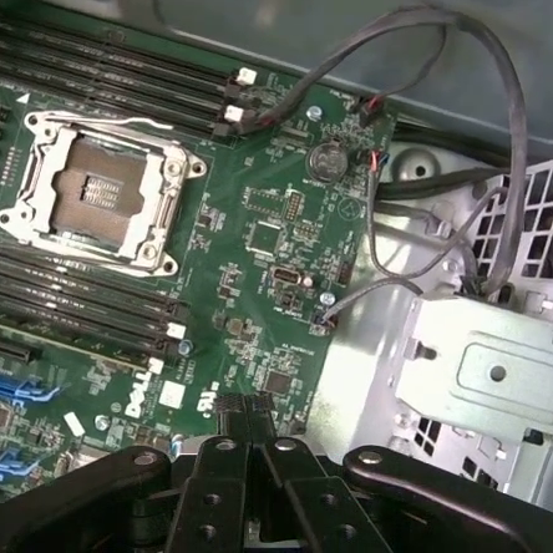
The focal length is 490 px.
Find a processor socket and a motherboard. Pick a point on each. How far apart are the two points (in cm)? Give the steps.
Processor socket: pixel (97, 198), depth ≈ 26.7 cm
Motherboard: pixel (70, 259), depth ≈ 26.6 cm
Difference in the image plane ≈ 3.6 cm
Depth difference = 26.7 − 26.6 = 0.1 cm
Distance = √(difference in the image plane² + depth difference²) = √(3.6² + 0.1²) = 3.6 cm
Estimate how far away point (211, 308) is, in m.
0.270
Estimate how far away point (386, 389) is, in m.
0.283
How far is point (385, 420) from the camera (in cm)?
28.4
